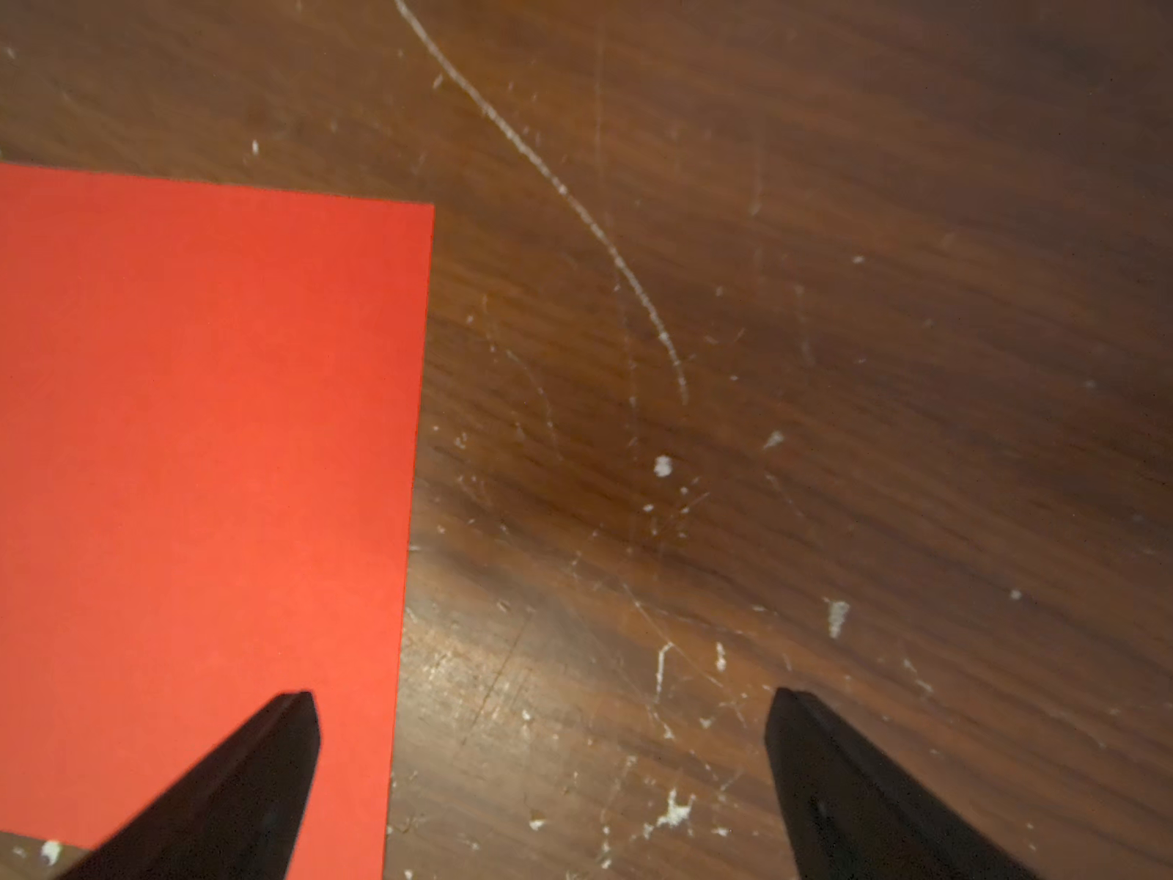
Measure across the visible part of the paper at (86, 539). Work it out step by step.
Real size ≈ 18.7 cm
Edge pixels: (63, 840), (115, 175)
Size in the image = sqrt((115 - 63)^2 + (840 - 175)^2) = 667 px
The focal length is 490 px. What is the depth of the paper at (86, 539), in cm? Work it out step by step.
Depth = focal length * real size / size in the image = 490 * 18.7 / 667 = 13.7 cm
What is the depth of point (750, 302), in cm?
12.6
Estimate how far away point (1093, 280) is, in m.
0.120
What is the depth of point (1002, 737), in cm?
13.0
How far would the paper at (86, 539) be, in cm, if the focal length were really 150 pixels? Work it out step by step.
Depth = focal length * real size / size in the image = 150 * 18.7 / 667 = 4.2 cm
